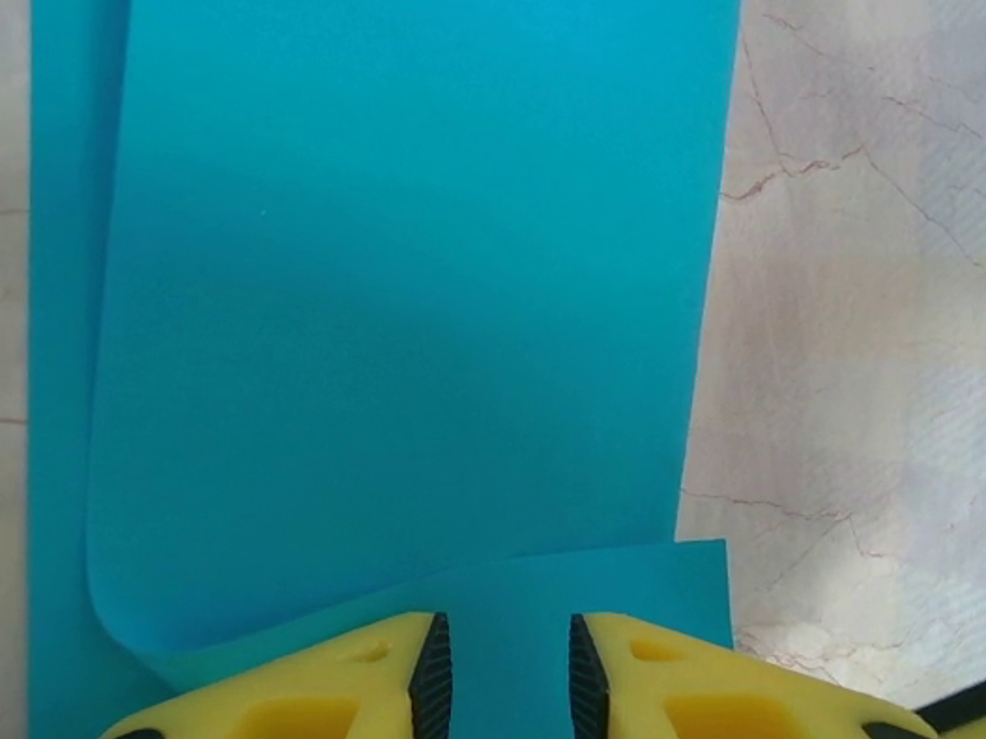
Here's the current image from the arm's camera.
<question>How far should I advance the hand so its fingertips are level with the teal-blue sheet at (365, 356), in millimetres? No need to be exact. Just the number.</question>
<answer>9</answer>
<question>From the hand camera, give the teal-blue sheet at (365, 356)'s vertical offset from the gripper centerline. [millimetres] No need to be exact.</question>
<answer>up by 37</answer>
